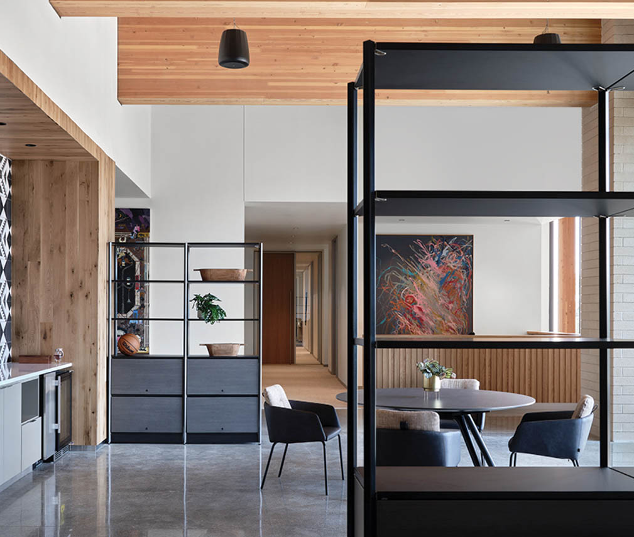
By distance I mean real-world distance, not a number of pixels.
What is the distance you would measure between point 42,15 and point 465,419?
3956mm

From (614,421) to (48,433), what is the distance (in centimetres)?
512

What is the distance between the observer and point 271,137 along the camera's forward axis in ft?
35.9

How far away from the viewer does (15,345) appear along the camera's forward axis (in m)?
7.53

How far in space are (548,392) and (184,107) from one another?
5.82 metres

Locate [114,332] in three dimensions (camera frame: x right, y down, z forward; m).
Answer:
(-1.90, 0.60, 7.93)

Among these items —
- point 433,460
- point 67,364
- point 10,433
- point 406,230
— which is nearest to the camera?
point 433,460

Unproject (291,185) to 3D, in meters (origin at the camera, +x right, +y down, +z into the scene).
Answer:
(-0.33, -1.07, 10.90)

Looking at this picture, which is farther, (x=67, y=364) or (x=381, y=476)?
(x=67, y=364)

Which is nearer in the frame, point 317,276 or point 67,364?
point 67,364

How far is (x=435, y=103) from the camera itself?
8.89m

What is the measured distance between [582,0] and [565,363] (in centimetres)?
617

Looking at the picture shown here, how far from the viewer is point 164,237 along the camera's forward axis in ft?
36.2

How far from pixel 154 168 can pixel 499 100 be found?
463cm

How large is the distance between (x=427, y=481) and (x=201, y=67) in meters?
6.56

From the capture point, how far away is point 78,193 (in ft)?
24.9

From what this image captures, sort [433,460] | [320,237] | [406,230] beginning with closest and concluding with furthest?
[433,460]
[406,230]
[320,237]

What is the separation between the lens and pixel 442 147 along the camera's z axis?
428 inches

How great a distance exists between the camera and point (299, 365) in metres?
18.7

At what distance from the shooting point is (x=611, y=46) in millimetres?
2650

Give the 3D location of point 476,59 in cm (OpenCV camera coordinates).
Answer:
(50, -66, 266)

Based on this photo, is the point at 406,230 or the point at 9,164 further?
the point at 406,230

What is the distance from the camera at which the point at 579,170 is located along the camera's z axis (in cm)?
1092
